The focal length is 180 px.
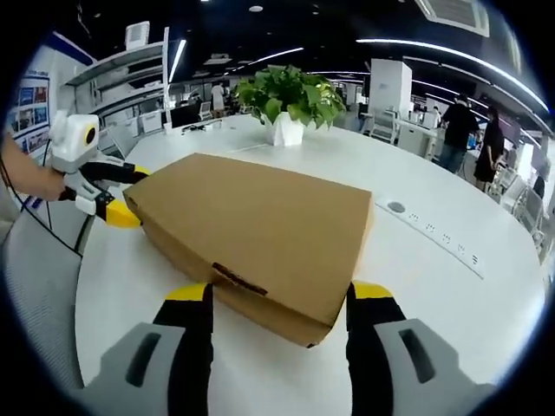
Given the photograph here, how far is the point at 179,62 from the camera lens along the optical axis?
4104 mm

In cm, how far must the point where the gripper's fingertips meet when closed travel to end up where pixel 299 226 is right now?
4.0

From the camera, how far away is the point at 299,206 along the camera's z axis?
157mm

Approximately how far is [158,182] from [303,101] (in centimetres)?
47.9

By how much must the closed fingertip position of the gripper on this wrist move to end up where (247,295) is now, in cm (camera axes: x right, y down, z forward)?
(-3.0, 0.1, -2.4)

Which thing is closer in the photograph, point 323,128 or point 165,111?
point 323,128

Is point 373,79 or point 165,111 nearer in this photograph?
point 165,111

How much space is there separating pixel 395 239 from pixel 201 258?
27.2 centimetres

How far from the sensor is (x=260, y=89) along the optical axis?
0.494 m

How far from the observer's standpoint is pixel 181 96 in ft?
16.772

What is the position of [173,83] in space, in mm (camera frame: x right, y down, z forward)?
(-3768, -4376, 4708)

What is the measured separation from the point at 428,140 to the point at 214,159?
3292 millimetres

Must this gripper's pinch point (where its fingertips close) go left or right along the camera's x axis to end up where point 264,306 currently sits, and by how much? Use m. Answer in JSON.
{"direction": "left", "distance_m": 0.020}

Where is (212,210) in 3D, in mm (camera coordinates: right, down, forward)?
(-58, 5, 156)

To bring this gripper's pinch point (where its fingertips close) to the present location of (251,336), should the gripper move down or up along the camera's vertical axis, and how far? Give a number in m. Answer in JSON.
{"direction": "down", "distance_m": 0.071}

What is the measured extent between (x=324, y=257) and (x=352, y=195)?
0.086 m

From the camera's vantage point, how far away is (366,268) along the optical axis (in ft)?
0.675

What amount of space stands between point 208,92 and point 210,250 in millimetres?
7265

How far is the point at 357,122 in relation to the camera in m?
4.266

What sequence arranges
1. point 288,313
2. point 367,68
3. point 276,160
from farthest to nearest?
point 367,68
point 276,160
point 288,313

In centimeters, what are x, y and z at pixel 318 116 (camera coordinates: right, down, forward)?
(13.5, -29.1, 54.3)

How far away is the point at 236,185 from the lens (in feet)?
0.635

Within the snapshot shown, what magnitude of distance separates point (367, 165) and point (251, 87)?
459 millimetres

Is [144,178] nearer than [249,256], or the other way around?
[249,256]

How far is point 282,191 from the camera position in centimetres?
17.8

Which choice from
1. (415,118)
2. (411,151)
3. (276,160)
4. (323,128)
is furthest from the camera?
(415,118)

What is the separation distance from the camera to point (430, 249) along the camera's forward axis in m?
0.216
